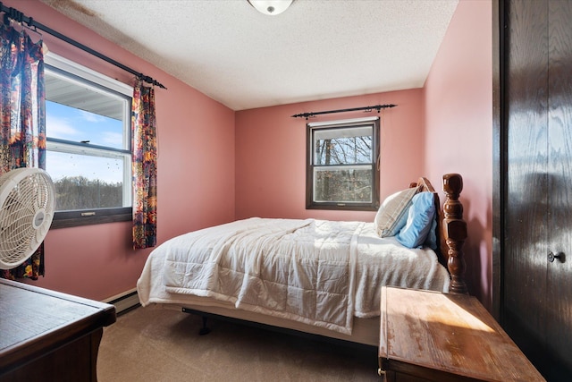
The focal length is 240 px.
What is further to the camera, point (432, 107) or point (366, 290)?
point (432, 107)

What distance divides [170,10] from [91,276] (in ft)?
7.49

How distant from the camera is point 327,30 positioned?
2.05m

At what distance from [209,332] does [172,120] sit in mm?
2315

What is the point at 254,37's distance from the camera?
213 centimetres

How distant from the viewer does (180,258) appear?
5.84 feet

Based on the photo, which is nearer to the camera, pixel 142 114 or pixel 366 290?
pixel 366 290

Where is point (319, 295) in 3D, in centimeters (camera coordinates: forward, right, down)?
(149, 21, 65)

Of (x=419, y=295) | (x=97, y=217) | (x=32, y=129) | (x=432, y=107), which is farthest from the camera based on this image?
(x=432, y=107)

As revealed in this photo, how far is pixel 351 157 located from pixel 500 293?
2.65 meters

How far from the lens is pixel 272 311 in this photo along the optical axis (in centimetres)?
158

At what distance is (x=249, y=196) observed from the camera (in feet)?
13.1

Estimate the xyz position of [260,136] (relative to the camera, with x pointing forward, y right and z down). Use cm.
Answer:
(393, -42, -90)

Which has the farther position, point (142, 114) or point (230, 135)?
point (230, 135)

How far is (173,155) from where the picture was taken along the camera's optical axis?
287cm

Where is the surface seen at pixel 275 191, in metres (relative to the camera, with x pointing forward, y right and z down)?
(3.84, -0.17, 0.01)

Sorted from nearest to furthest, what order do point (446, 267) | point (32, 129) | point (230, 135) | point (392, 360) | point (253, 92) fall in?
point (392, 360) < point (446, 267) < point (32, 129) < point (253, 92) < point (230, 135)

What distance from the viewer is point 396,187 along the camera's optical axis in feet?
10.6

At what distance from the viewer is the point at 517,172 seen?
0.96 meters

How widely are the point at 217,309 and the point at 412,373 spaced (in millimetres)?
1437

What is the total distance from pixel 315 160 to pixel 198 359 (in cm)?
281

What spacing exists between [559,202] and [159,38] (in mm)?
2838

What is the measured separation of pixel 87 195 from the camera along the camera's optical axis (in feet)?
6.89
